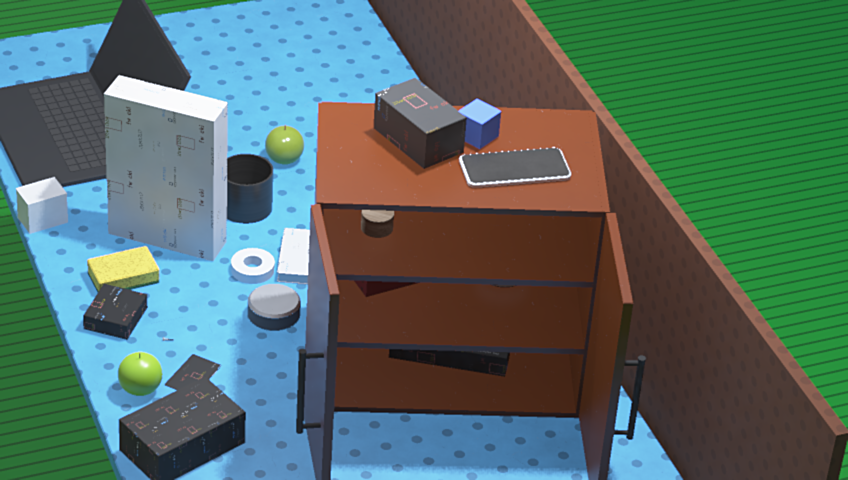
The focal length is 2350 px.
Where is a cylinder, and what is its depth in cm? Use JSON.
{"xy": [377, 223], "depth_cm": 350.0}
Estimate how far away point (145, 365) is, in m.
3.58
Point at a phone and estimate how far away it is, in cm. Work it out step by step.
Location: (514, 167)
Edges: (463, 171), (566, 163)
Span in pixels = sqrt((566 - 463)^2 + (171 - 163)^2) = 103 px
True span: about 15.6 cm
Distance = focal length * true span / span in pixels = 2350 * 15.6 / 103 = 355.9 cm
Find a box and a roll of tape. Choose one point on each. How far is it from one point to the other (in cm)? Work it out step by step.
Box: at (166, 167), depth: about 379.5 cm
Roll of tape: at (254, 259), depth: about 387.5 cm
Offset across the image: about 20.2 cm
Depth offset = 387.5 - 379.5 = 8.0 cm
Straight-line distance = sqrt(offset across the image^2 + depth offset^2) = sqrt(20.2^2 + 8.0^2) = 21.7 cm
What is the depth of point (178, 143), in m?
3.76
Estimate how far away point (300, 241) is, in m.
3.90
